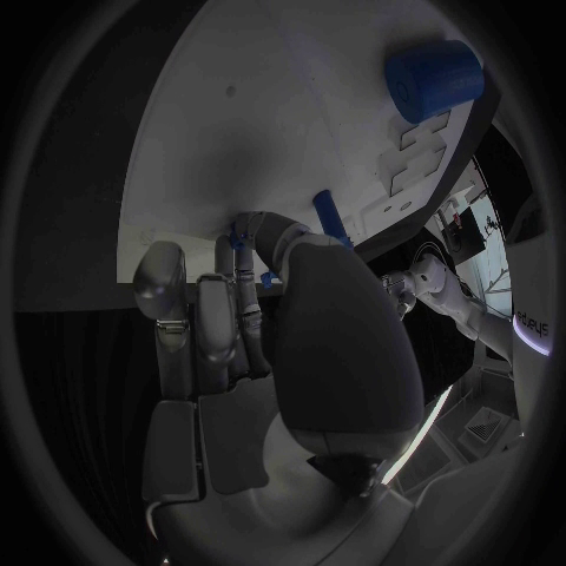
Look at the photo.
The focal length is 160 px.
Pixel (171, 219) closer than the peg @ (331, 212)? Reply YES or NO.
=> YES.
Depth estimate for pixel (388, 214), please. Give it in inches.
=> 8 inches.
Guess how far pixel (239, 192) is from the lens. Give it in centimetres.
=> 9 centimetres.
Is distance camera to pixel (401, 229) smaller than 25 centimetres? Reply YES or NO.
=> NO.
